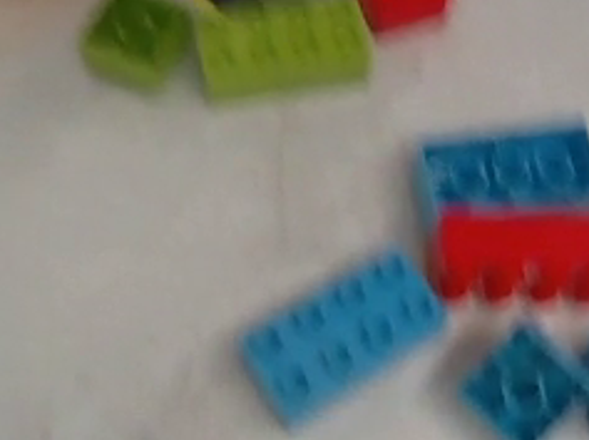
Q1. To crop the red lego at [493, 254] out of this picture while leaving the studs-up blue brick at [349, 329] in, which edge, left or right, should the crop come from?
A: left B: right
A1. B

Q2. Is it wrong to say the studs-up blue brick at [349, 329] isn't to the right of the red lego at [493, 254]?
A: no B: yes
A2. A

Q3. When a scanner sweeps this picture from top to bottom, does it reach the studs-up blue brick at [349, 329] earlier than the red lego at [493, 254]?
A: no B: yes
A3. A

